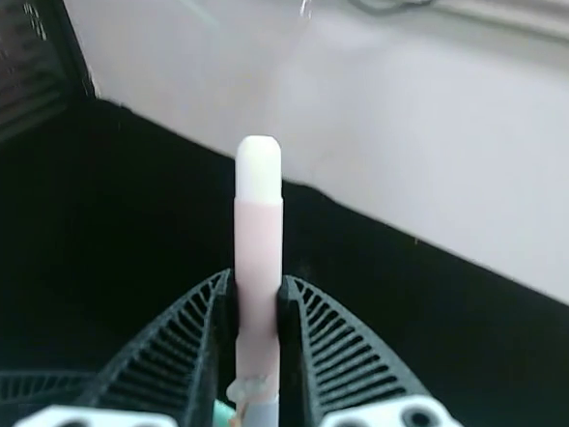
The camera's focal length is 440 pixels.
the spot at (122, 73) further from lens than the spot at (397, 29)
Yes.
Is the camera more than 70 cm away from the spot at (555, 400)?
No.
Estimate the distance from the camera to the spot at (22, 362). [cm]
39.8
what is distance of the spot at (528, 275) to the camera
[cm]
42.7
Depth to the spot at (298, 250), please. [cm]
48.1
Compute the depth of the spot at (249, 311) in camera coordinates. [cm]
12.9
